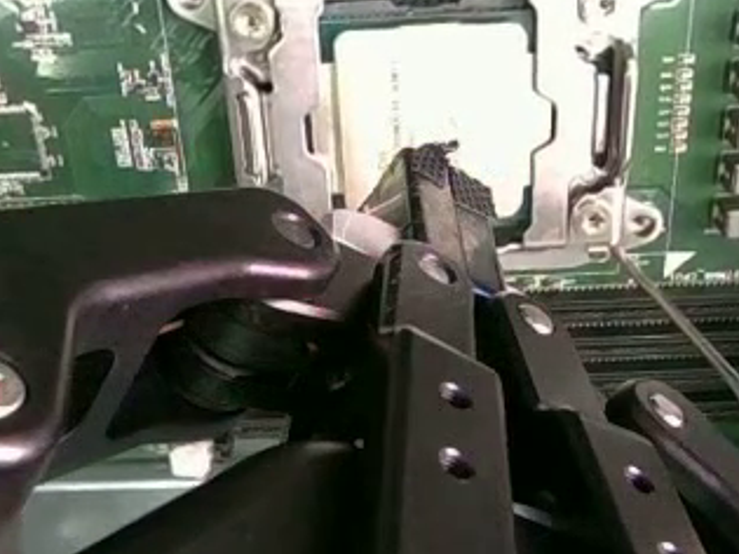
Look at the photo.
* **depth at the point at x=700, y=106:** 19.6 cm
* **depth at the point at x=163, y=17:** 18.8 cm
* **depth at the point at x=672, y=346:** 22.3 cm
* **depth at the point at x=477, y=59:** 18.3 cm
